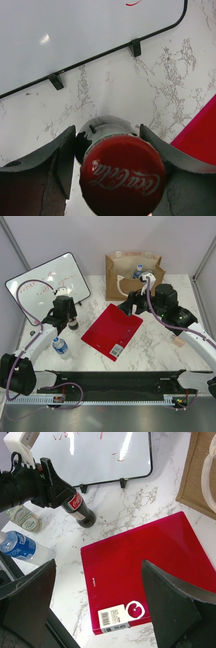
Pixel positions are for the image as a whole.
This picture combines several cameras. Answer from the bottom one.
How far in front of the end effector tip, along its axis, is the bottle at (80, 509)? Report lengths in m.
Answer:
0.300 metres.
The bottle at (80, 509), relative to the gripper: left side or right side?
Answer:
The answer is left.
